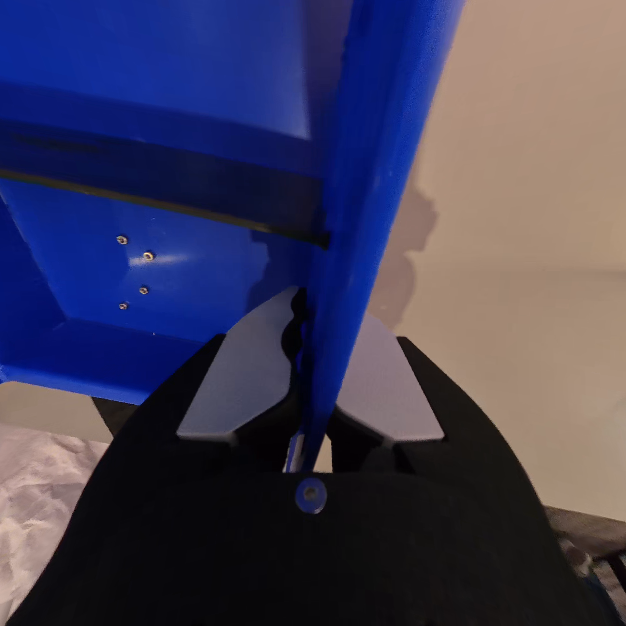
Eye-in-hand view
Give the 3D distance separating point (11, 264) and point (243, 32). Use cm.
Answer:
Point (11, 264) and point (243, 32) are 18.1 centimetres apart.
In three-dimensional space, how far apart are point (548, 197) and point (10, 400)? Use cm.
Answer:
Measured point to point, point (548, 197) and point (10, 400) are 52.0 centimetres apart.
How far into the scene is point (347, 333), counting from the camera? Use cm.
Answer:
Point (347, 333) appears at a camera distance of 6.1 centimetres.
